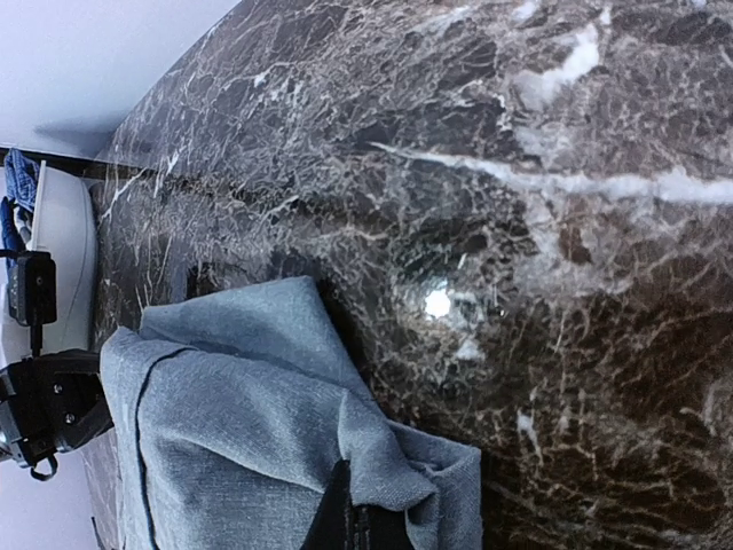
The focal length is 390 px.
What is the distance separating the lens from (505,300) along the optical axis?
80 millimetres

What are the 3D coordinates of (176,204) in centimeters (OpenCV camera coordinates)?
(-10.2, -4.1, 20.5)

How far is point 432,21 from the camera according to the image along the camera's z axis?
0.308 feet

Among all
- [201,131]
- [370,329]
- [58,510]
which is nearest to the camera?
[370,329]

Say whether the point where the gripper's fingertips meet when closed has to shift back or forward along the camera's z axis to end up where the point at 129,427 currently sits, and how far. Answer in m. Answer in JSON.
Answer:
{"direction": "forward", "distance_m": 0.031}

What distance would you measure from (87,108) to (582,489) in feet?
1.758

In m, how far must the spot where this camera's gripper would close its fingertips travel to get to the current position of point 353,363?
0.031

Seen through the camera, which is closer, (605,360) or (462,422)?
(605,360)

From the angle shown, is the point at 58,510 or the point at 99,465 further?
the point at 58,510

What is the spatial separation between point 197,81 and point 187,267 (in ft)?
0.374

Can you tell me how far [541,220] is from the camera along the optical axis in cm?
7.5

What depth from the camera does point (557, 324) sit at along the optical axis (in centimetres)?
7.2

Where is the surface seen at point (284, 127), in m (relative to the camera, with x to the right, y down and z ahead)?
(-0.027, -0.055, 0.137)

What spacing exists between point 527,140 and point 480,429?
0.065 meters

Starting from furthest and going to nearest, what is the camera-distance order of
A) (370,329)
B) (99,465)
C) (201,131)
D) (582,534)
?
(99,465)
(201,131)
(370,329)
(582,534)

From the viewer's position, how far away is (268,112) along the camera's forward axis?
0.145 m

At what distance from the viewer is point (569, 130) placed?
0.070 metres

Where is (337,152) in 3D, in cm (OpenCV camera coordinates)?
(-0.6, -3.8, 11.7)

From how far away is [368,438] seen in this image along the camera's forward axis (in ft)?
0.293

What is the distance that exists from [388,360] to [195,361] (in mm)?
65

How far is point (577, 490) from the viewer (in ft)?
0.212

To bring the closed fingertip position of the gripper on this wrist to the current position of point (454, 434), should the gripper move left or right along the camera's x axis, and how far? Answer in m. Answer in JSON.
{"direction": "right", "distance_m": 0.023}

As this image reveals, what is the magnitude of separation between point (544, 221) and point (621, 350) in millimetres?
30

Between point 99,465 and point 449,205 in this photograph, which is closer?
point 449,205

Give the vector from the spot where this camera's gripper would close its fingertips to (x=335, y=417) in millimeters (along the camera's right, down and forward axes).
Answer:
(-6, -14, 8)

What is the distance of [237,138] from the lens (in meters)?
0.161

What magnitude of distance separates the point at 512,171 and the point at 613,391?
2.00 inches
